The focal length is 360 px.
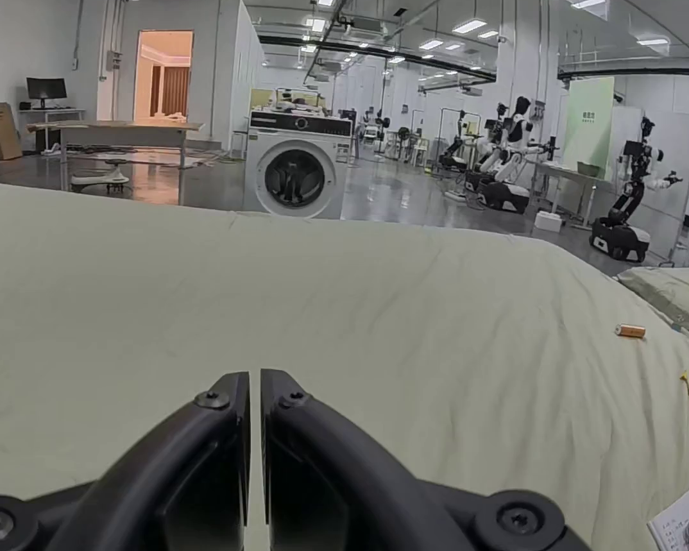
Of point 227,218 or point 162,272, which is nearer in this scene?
point 162,272

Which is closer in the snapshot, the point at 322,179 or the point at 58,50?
the point at 322,179

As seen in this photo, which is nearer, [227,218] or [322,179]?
[227,218]

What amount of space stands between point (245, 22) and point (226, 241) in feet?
24.151

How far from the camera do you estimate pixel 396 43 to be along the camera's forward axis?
7524 mm

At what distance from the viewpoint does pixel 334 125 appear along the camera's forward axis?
194.9 cm

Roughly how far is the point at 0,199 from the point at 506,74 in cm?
785.8

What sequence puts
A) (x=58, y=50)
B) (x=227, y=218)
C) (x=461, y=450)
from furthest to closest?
(x=58, y=50), (x=227, y=218), (x=461, y=450)

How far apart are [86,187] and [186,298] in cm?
325.9

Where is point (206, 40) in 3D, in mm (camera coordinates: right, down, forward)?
(-2432, -4372, 5460)

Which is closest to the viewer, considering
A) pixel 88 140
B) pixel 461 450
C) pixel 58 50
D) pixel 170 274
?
pixel 461 450

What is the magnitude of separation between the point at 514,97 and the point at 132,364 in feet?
25.039

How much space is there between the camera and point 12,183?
8.635 ft

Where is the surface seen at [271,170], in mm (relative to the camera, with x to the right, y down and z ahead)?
(-422, -617, 2059)

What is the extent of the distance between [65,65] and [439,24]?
8404 mm

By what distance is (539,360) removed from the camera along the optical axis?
0.478 meters

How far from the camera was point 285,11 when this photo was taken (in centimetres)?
727.8

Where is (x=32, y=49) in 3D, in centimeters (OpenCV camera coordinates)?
(-487.6, -353.7, 348.8)

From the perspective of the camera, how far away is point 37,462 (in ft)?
0.648

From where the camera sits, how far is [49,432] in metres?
0.226

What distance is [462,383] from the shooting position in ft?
1.372

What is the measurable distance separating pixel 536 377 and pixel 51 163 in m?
5.765

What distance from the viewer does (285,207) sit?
2133mm
